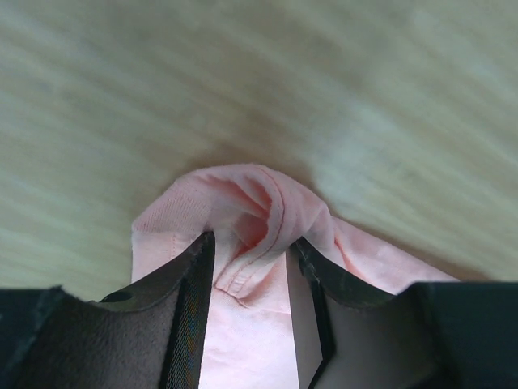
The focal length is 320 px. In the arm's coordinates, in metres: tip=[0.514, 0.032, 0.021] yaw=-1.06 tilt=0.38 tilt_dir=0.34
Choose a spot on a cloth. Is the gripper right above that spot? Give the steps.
Cloth: pixel (257, 210)
Going straight down, the gripper lands at: (252, 235)
Offset right in the image ~ 0.002 m
Offset up in the image ~ 0.017 m
Image right, in the arm's axes = (cos(yaw), sin(yaw)) = (cos(-1.06), sin(-1.06)) = (0.489, -0.872)
Image up, in the arm's axes = (-sin(yaw), cos(yaw)) = (0.872, 0.489)
Move = offset right * image right + offset up * image up = 0.002 * (0.489, -0.872) + 0.017 * (0.872, 0.489) = (0.016, 0.007) m
New position = tip + move = (0.514, 0.032) + (0.016, 0.007) = (0.530, 0.039) m
Distance to move = sqrt(0.016**2 + 0.007**2) = 0.017 m
Lined up (within 0.02 m)? 0.017 < 0.02, so yes
